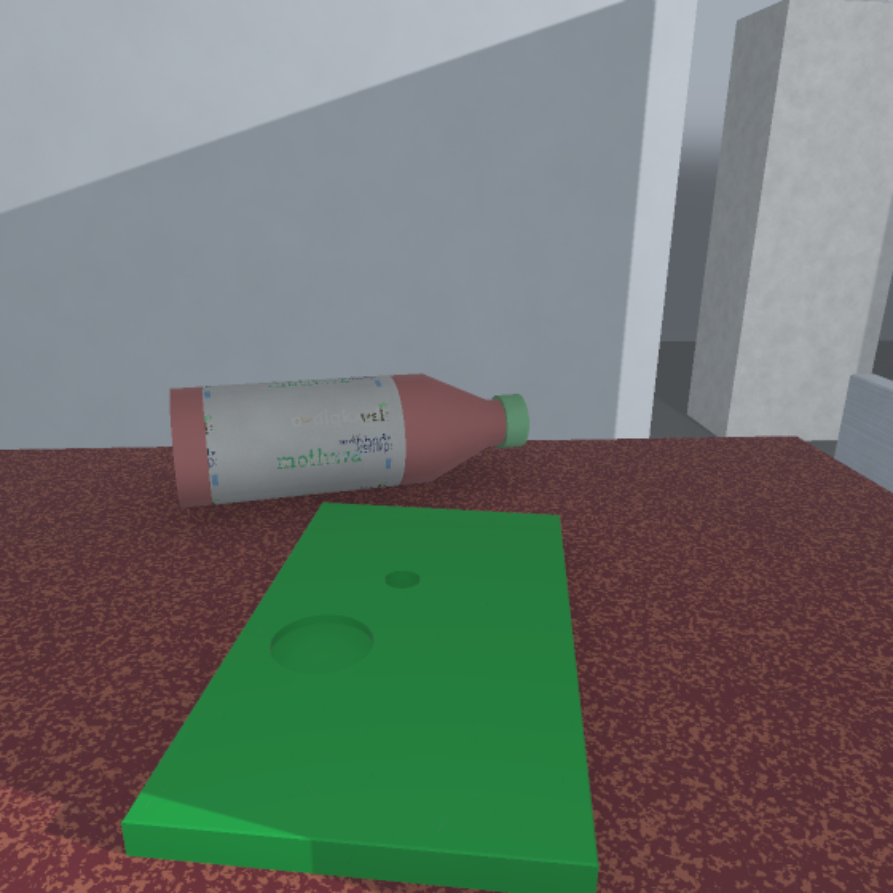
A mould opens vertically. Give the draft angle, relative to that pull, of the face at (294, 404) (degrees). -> 53
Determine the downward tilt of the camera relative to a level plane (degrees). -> 19
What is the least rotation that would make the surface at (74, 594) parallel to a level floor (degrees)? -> 0
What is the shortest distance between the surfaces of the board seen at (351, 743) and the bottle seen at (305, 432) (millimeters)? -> 17
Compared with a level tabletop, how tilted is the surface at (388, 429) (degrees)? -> 70
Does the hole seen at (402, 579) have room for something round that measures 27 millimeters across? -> no
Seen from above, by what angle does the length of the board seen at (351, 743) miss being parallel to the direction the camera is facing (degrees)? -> 5
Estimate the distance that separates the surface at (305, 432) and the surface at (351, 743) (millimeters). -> 186
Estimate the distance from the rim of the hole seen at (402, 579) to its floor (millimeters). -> 5
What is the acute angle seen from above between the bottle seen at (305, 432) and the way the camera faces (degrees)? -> 72
